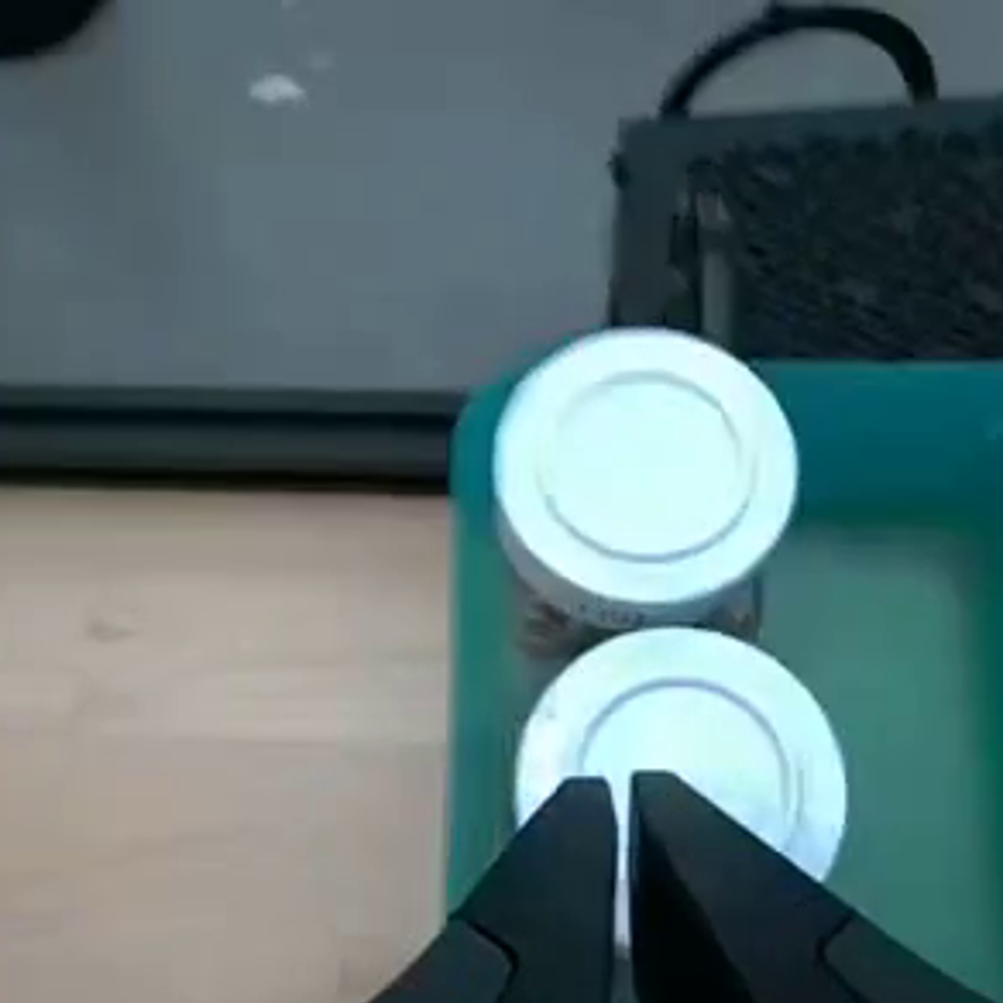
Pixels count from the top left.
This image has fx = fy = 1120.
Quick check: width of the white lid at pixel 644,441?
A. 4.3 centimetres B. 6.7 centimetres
A. 4.3 centimetres
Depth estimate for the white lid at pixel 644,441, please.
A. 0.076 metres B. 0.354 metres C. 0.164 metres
C. 0.164 metres
